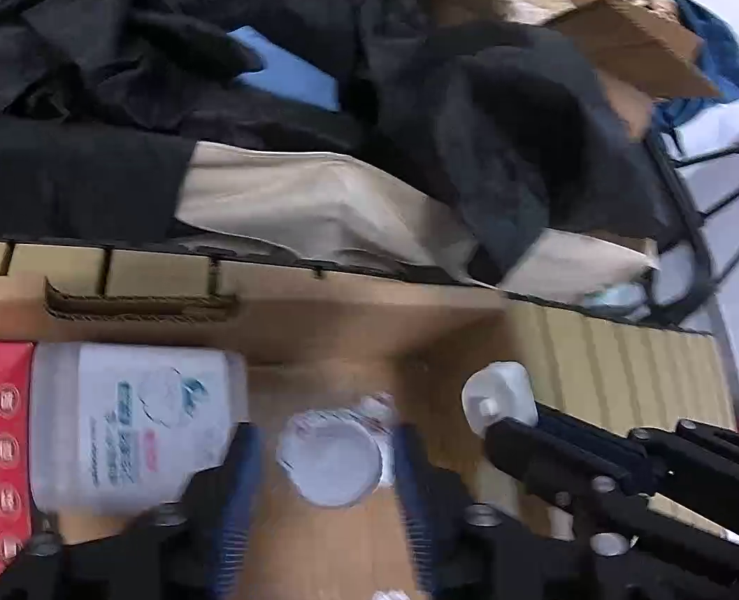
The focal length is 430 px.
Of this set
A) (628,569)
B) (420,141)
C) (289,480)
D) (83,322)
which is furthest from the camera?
(420,141)

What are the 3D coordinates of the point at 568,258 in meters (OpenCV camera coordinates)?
(0.171, -0.037, 0.343)

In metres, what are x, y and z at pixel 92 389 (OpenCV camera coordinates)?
(-0.092, 0.029, 0.121)

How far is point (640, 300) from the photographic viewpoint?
42.2 centimetres

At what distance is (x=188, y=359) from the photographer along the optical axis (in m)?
0.143

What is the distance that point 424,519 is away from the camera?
0.075m

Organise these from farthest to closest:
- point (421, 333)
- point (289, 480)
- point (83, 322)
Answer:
point (421, 333), point (289, 480), point (83, 322)

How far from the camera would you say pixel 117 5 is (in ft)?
0.587

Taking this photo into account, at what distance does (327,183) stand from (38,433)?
203mm

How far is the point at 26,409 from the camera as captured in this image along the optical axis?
115mm

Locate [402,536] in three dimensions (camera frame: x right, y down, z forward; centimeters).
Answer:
(1.9, 11.7, 19.2)

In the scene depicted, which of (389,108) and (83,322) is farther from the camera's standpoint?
(389,108)

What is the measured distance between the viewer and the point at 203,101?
300mm

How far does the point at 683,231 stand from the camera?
0.401m

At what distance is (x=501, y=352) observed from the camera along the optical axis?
0.631 feet

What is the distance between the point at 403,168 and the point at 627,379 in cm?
27.2

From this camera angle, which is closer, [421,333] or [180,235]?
[421,333]

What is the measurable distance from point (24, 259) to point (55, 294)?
0.288ft

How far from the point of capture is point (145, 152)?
21.5 centimetres

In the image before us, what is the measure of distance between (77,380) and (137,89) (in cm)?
19.7

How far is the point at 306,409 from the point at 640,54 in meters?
0.403

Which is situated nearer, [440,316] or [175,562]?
[175,562]

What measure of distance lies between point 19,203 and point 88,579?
0.899ft
